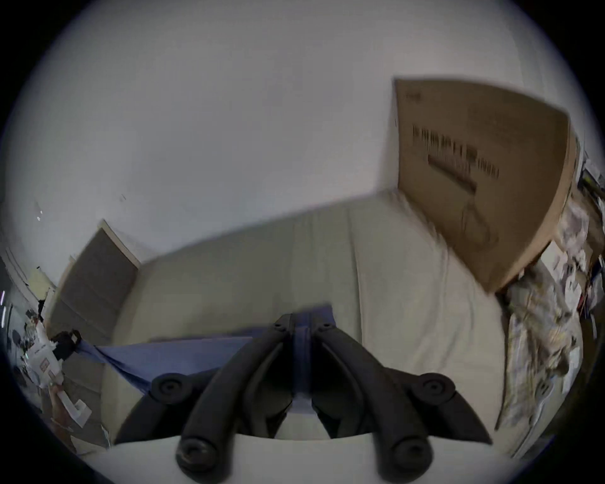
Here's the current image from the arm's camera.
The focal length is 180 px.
From the lens, pixel <283, 157> is about 59.5 cm away.
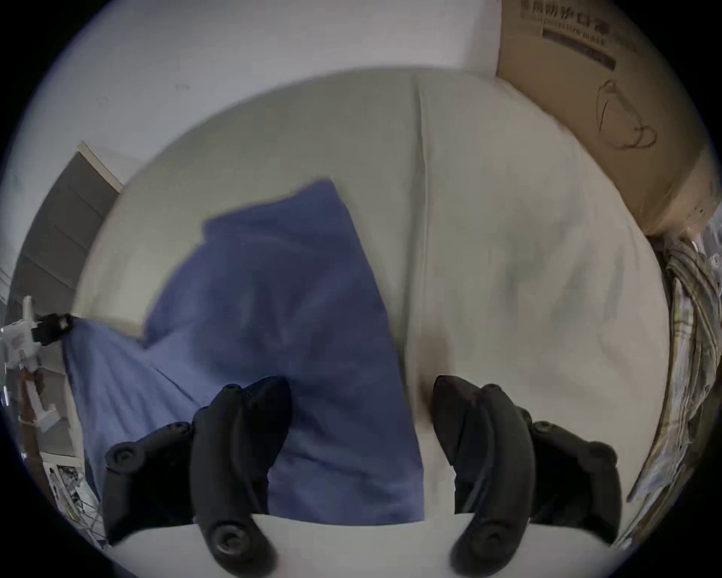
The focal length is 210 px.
From the lens, pixel <504, 183> is about 13.5 cm away.
